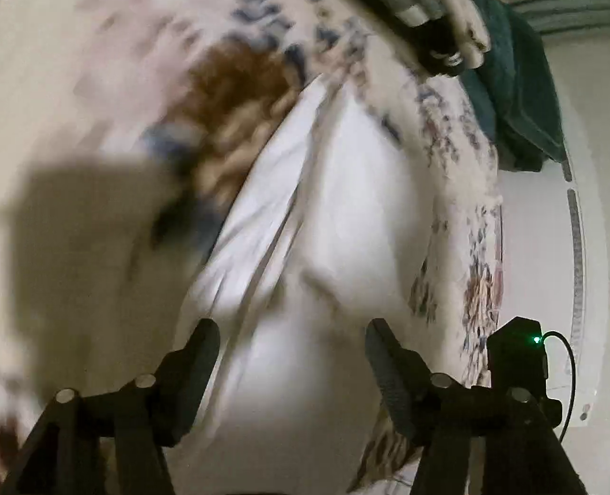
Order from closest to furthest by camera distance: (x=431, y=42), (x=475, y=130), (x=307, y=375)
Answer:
1. (x=307, y=375)
2. (x=431, y=42)
3. (x=475, y=130)

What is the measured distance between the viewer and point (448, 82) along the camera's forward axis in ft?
1.737

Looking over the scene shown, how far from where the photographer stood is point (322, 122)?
0.794 feet

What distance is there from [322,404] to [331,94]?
11.36 inches

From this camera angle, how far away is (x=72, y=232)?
0.371 ft

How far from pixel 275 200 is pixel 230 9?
17.4 cm

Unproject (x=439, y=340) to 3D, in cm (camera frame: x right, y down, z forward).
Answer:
(21.4, 14.6, 41.0)

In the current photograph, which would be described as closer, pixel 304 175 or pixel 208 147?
pixel 208 147

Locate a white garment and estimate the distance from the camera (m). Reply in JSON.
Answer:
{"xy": [326, 229], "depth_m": 0.236}

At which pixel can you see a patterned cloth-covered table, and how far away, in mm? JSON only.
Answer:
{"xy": [51, 124], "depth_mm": 99}

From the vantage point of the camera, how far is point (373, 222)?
28.6cm

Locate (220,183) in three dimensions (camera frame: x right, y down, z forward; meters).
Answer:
(-0.053, -0.040, 0.175)

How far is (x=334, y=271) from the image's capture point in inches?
9.47

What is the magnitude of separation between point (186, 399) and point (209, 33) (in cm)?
22.9

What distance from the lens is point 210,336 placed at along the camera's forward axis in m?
0.102

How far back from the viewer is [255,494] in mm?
176

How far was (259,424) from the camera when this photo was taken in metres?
0.186

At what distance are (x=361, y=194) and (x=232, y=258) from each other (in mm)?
149

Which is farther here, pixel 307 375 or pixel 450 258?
pixel 450 258
